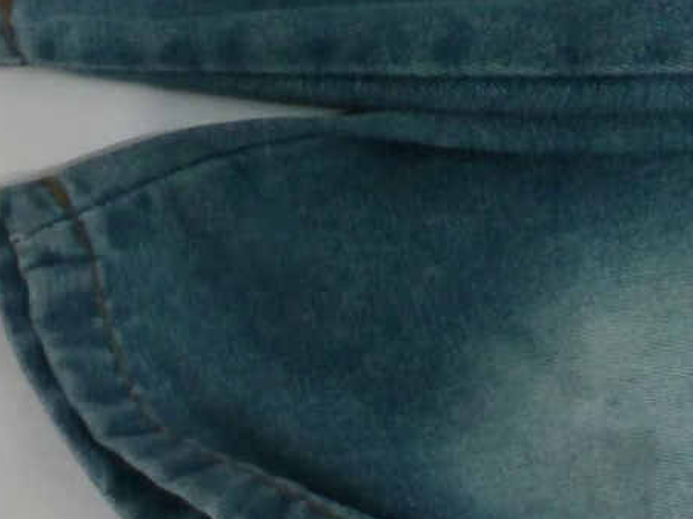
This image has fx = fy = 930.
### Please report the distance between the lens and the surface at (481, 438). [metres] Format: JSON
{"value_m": 0.19}

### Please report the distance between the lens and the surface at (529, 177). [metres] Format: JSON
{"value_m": 0.20}

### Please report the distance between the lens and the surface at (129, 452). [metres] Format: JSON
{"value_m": 0.20}

